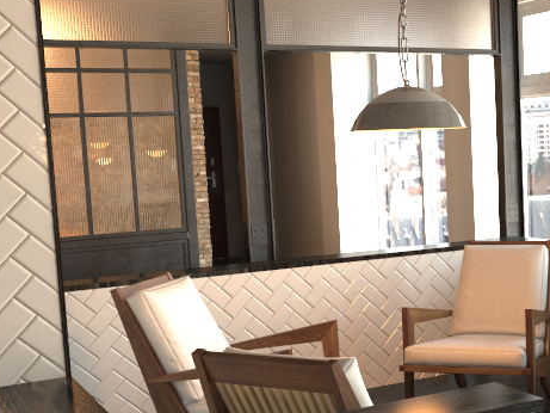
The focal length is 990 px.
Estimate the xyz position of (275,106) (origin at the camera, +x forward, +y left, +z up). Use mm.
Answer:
(13250, -39, 1282)

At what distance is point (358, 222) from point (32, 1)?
7.83 m

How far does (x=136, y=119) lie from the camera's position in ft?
24.4

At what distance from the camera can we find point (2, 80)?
316cm

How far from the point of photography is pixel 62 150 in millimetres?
7283

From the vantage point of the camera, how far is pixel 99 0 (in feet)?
20.6

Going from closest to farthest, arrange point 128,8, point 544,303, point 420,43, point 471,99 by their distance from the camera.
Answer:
1. point 544,303
2. point 128,8
3. point 420,43
4. point 471,99

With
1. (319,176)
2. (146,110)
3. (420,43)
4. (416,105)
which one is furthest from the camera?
(319,176)

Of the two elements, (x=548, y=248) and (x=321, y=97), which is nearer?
(x=548, y=248)

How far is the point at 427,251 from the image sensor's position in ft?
20.4

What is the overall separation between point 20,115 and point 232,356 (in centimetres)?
94

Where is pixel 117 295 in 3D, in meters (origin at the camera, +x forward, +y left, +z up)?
(4.66, 0.67, -0.40)

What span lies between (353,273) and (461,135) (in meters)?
2.61

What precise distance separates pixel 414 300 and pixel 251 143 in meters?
1.46

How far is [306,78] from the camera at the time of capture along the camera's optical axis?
12195 mm

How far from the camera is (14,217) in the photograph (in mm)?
3186

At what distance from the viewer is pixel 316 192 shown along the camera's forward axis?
12144mm

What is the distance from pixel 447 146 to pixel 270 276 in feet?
10.2

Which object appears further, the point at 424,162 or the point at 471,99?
the point at 424,162

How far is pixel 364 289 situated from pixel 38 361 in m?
3.12

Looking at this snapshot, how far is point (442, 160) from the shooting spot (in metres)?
9.54

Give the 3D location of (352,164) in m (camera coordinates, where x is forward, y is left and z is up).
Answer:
(10.76, -0.84, 0.45)
